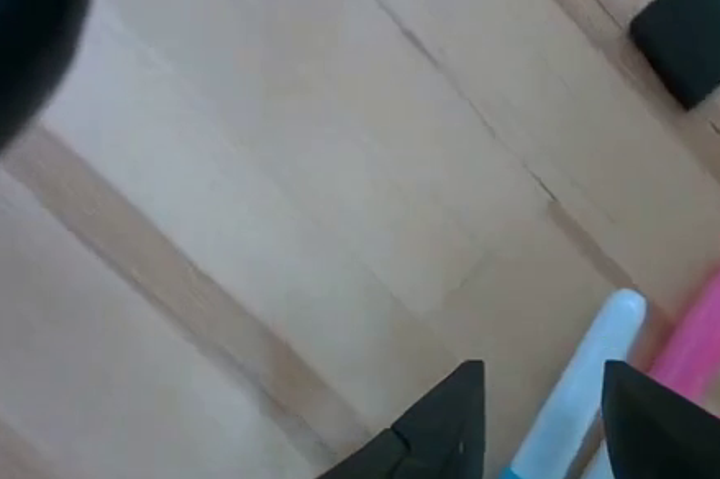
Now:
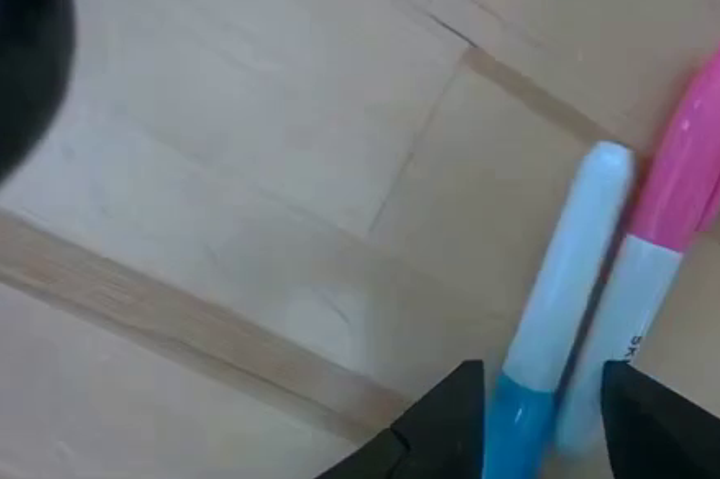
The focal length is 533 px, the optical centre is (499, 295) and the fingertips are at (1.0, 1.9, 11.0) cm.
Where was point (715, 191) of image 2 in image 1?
[716, 359]
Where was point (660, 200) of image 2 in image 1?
[677, 359]
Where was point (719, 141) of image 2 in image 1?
out of view
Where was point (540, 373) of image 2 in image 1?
[541, 476]
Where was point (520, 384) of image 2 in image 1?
out of view
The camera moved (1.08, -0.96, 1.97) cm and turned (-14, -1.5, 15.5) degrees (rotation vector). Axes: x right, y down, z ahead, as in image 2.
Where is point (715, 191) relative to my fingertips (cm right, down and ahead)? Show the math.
In image 1: (716, 359)
Lens distortion: small
Corrected for the turn = (716, 359) rotated by (14, 1.5, -15.5) degrees = (727, 166)
Parallax in y = 166 - 191 = -25 px
Pixels from centre = 166 - 295 = -129 px
Depth = (focal length * move down - pixels from centre * move ahead) / parallax = (533 * (-0.96) - (-129) * 1.97) / (-25) = (-511.68 - (-254.13)) / (-25) = -257.55 / (-25) = 10.3 cm
Right of the camera = (x - centre x) * depth / focal length = (715 - 499) * 10.3 / 533 = 4.2 cm
Down from the camera = (y - centre y) * depth / focal length = (191 - 295) * 10.3 / 533 = -2.0 cm
Offset = (right, down, depth) - fingertips = (4.2, -2.0, 10.3) - (1.0, 1.9, 11.0) = (3.2, -3.9, -0.7) cm
Between the fingers? no
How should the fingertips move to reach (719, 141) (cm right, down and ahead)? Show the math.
In image 1: out of view, so can't triangulate
Depth ~ 10.1 cm
Right of the camera = (x - centre x) * depth / focal length = (719 - 499) * 10.1 / 533 = 4.2 cm
Down from the camera = (y - centre y) * depth / focal length = (141 - 295) * 10.1 / 533 = -2.9 cm
Offset = (right, down, depth) - fingertips = (4.2, -2.9, 10.1) - (1.0, 1.9, 11.0) = (3.2, -4.8, -0.9) cm
Between the fingers? no
